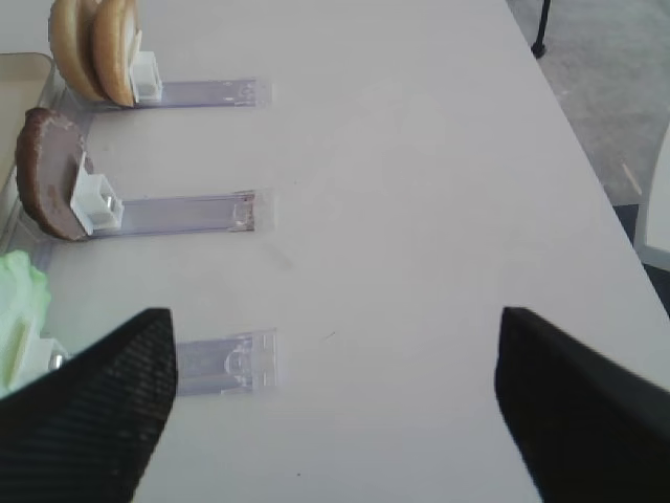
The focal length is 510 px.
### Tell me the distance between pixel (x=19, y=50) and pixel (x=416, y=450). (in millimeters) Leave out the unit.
538

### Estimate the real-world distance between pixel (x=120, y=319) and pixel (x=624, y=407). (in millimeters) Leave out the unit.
334

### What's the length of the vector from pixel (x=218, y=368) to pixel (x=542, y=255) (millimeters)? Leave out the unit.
248

